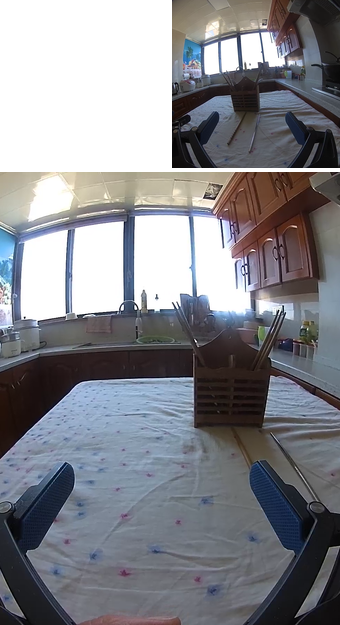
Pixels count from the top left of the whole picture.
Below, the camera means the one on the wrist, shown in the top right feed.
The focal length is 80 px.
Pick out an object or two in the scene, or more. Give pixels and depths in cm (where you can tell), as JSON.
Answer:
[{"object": "metal chopstick", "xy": [254, 133], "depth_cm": 22.9}, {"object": "slatted wooden utensil holder", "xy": [245, 100], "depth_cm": 40.3}, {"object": "wok", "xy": [338, 71]}, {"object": "wooden chopstick", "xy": [237, 127], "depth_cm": 26.2}]

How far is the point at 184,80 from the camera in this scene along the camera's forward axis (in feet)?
3.384

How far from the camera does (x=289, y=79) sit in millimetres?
1402

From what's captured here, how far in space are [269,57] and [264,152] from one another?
2.286 metres

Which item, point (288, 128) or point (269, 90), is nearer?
point (288, 128)

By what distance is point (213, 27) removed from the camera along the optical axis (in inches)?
56.59

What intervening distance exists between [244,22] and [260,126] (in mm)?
2165

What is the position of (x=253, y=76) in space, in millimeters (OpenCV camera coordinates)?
(-71, -195, 2057)

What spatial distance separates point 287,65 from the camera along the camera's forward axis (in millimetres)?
2172

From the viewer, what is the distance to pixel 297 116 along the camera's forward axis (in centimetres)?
29.9

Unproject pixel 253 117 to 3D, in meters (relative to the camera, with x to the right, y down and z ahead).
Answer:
(-0.009, 0.154, 0.344)

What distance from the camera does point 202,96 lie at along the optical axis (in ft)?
4.348

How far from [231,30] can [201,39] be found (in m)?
1.070

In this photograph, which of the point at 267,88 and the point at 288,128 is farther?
the point at 267,88

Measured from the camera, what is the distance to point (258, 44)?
7.140ft

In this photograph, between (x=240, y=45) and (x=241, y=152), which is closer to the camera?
(x=241, y=152)

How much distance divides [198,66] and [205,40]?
95.7 cm

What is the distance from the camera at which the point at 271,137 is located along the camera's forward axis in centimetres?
20.1
